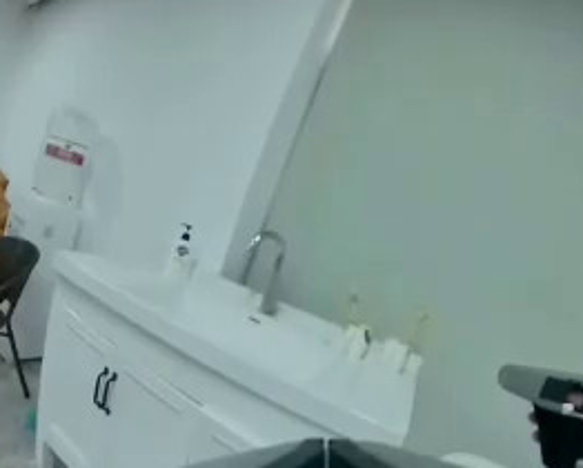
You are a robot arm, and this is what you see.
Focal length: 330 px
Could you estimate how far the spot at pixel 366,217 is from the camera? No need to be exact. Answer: Approx. 121 centimeters
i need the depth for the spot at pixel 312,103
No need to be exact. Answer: Approx. 140 centimeters
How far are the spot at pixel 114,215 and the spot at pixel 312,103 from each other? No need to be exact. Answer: Approx. 107 centimeters
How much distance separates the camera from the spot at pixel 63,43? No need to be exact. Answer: Approx. 243 centimeters
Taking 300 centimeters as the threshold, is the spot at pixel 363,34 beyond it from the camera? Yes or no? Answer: No
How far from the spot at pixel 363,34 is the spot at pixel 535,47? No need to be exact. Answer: Approx. 71 centimeters
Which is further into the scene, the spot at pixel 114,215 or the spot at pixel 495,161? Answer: The spot at pixel 114,215
